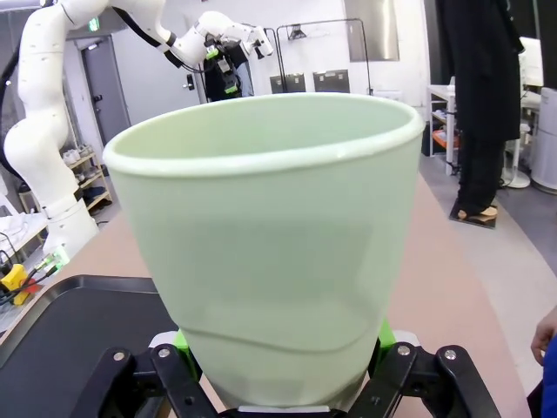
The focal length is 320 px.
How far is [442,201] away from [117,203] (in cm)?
319.7

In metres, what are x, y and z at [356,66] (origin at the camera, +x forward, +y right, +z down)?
(3.391, 0.871, -1.787)

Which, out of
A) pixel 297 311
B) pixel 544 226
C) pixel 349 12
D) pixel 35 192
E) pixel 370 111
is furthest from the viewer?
pixel 349 12

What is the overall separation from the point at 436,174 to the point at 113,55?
13.531 feet

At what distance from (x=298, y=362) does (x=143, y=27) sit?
0.86 metres

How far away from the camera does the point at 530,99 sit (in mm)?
2066

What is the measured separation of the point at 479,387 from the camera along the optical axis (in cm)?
7.0

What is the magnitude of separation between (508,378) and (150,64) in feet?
14.18

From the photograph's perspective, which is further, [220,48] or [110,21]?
[110,21]

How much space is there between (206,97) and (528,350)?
3964 millimetres

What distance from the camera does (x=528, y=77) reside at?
5.956ft

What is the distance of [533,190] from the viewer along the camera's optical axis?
6.685 ft

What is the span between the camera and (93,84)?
3.96 m

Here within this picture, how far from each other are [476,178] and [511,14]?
1.06m

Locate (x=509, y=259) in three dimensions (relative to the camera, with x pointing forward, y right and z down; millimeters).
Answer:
(1456, 1283, 236)

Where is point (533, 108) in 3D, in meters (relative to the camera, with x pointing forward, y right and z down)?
(2.080, 2.252, -0.980)

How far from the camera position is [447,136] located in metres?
2.36

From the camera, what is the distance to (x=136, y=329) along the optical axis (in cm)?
28.7

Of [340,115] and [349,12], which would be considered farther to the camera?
[349,12]

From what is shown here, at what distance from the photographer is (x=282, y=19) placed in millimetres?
3191

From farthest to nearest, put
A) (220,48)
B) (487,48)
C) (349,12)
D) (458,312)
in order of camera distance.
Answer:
(349,12), (487,48), (220,48), (458,312)

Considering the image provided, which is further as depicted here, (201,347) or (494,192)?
(494,192)

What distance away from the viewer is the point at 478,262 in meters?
1.51
